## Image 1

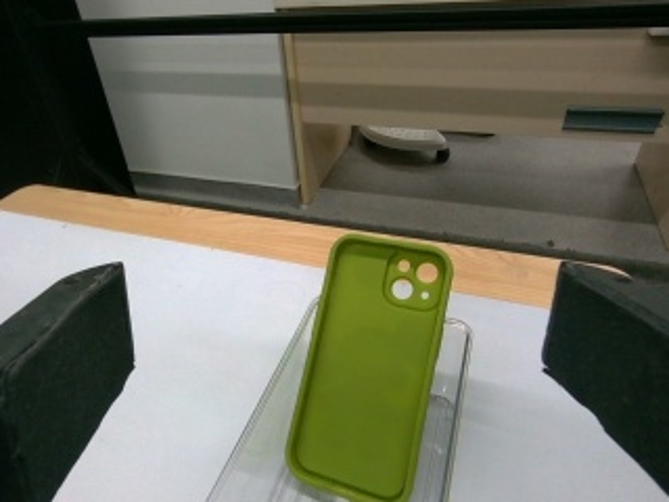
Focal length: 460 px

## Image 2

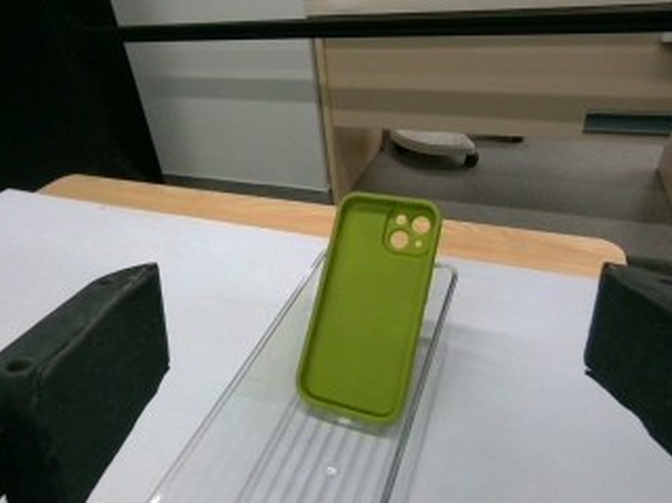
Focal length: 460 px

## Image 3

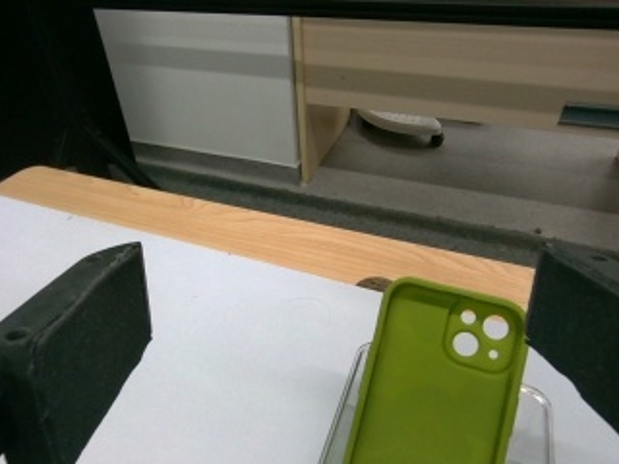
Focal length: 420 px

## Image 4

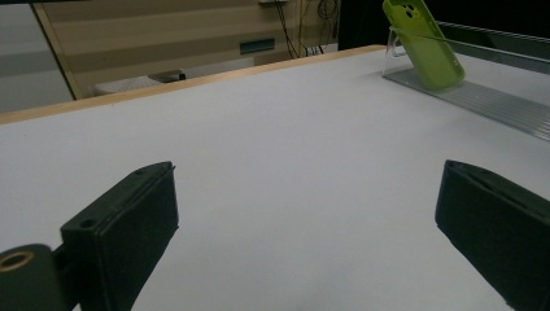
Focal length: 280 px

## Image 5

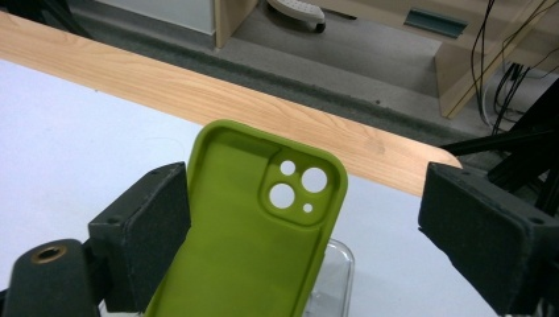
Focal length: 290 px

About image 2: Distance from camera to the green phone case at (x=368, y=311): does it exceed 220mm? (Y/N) Y
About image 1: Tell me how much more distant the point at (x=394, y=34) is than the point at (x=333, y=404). 987mm
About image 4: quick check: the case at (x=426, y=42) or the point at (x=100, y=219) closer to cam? the point at (x=100, y=219)
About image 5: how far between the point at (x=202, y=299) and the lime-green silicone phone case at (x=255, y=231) 44mm
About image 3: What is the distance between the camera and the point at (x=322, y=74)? 1365mm
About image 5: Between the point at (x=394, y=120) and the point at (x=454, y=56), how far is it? 505mm
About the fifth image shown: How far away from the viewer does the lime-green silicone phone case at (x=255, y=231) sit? 145mm
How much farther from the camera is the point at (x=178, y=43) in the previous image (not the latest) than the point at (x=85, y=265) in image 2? 845mm
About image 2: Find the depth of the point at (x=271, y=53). 1471mm
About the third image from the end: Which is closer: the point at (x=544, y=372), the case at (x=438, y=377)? the case at (x=438, y=377)
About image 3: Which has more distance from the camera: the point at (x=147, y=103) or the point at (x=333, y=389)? the point at (x=147, y=103)
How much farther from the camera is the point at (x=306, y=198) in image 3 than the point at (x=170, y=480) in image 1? 1320mm
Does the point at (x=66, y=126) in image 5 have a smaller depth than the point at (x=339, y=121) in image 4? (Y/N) Y
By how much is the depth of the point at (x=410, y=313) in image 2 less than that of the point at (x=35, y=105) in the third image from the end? 1040mm
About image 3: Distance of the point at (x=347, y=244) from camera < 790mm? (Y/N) Y
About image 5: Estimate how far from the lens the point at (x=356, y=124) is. 340mm
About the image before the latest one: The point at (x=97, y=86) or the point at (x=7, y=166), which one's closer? the point at (x=7, y=166)
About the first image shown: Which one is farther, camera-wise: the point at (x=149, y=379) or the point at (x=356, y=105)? the point at (x=356, y=105)
